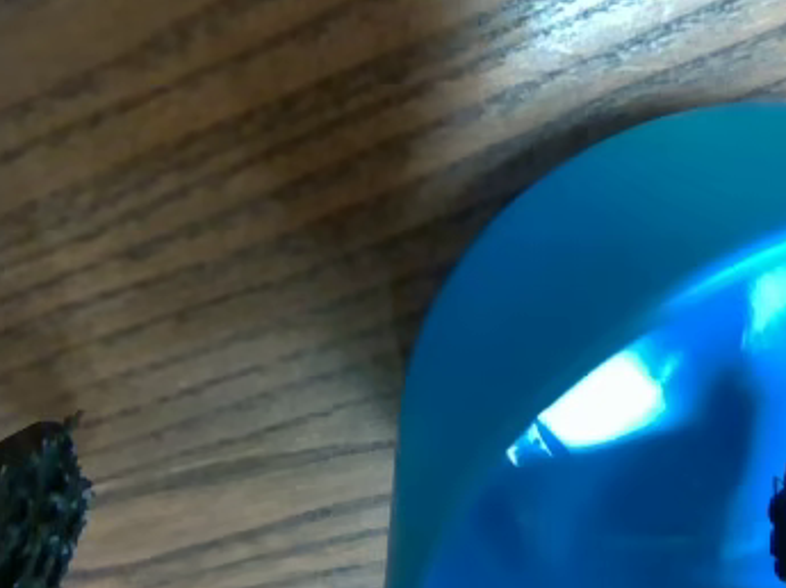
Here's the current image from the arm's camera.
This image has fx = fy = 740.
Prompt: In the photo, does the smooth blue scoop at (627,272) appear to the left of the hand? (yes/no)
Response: No

